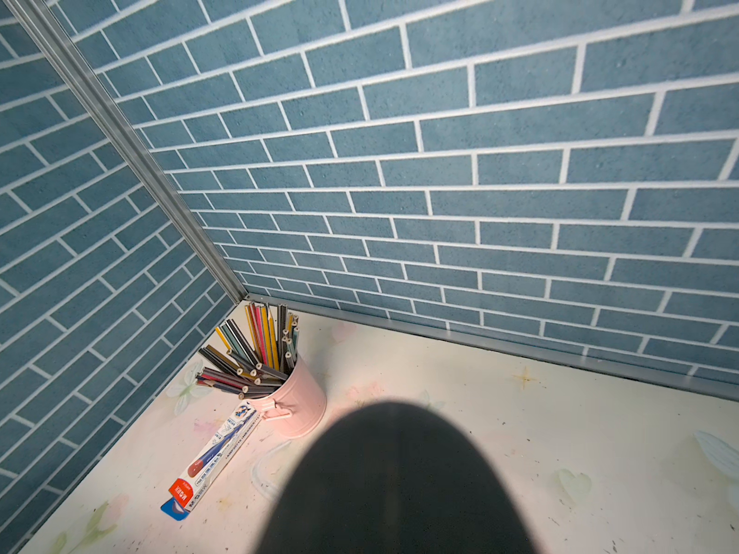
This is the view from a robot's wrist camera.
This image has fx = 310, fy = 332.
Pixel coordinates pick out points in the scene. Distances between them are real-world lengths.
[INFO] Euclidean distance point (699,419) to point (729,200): 25.5 centimetres.
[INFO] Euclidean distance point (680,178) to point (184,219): 82.2 centimetres.
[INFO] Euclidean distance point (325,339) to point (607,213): 48.8 centimetres.
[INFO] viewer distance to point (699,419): 35.8 centimetres.
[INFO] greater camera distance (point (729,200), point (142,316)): Point (142,316).
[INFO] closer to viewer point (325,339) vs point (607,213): Point (607,213).
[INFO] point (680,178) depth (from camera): 28.2 centimetres.
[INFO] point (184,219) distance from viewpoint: 71.2 centimetres.
